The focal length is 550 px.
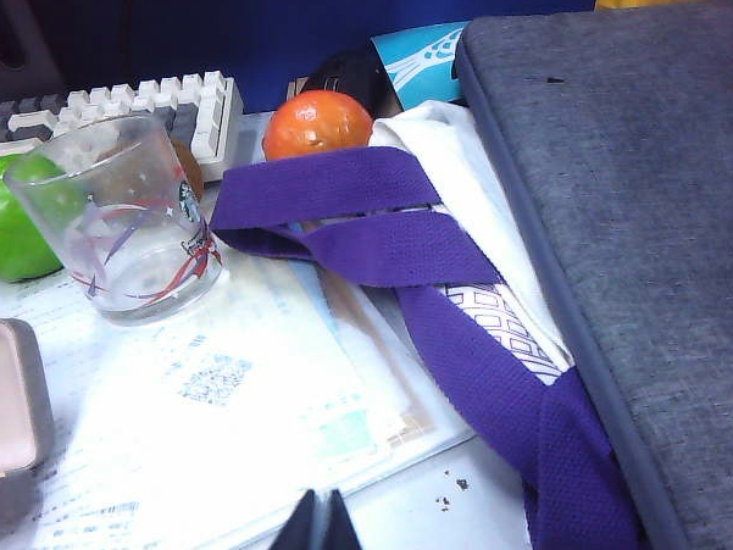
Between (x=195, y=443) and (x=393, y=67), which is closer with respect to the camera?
(x=195, y=443)

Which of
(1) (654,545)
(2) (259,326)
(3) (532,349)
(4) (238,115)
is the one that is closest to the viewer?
(1) (654,545)

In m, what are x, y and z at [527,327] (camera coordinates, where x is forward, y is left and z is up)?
(0.228, -0.066, -0.022)

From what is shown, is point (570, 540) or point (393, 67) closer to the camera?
point (570, 540)

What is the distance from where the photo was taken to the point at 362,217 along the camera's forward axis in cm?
26.0

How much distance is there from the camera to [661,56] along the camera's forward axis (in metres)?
0.319

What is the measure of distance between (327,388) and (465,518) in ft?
0.269

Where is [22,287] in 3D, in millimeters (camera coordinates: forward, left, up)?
(358, 219, -8)

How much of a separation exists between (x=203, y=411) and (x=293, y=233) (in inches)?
3.87

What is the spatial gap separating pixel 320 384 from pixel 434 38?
334 millimetres

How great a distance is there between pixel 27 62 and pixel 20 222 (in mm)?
237

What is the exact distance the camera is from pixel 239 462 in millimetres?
230

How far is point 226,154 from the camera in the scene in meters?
0.424

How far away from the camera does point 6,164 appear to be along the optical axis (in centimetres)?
34.7

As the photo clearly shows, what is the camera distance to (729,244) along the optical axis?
0.717 ft

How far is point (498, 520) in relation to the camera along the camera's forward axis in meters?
0.208

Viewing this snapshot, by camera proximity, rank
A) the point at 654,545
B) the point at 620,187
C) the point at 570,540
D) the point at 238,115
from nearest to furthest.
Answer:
the point at 654,545 < the point at 570,540 < the point at 620,187 < the point at 238,115

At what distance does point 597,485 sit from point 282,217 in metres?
0.186

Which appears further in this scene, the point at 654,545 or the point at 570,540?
the point at 570,540

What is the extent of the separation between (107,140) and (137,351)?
0.393 ft

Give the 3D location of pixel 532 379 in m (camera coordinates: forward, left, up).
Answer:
(0.211, -0.063, -0.040)

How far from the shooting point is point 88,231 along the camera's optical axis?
0.267m

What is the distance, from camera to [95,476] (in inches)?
9.21
